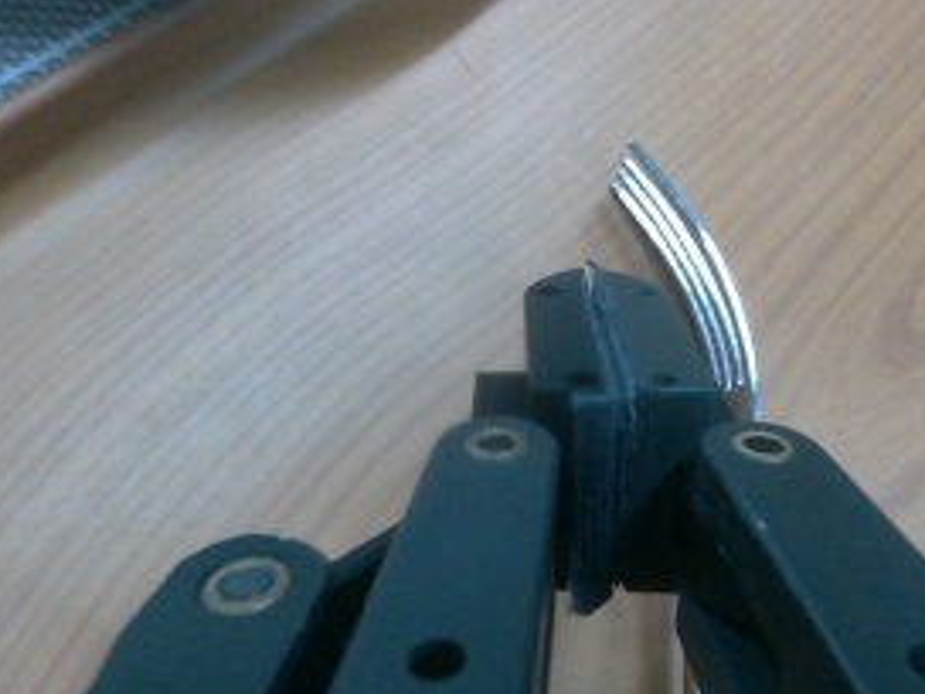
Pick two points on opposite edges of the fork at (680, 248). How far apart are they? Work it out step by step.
True span ≈ 5.1 cm
Edge pixels: (626, 151), (761, 395)
Span in pixels = sqrt((761 - 626)^2 + (395 - 151)^2) = 279 px
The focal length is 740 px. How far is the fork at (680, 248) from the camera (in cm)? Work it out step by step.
Depth = focal length * true span / span in pixels = 740 * 5.1 / 279 = 13.5 cm
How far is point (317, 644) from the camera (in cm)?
6.1
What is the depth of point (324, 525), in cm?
11.3
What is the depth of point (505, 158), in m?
0.129
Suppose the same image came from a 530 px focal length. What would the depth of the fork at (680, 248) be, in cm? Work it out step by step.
Depth = focal length * true span / span in pixels = 530 * 5.1 / 279 = 9.7 cm
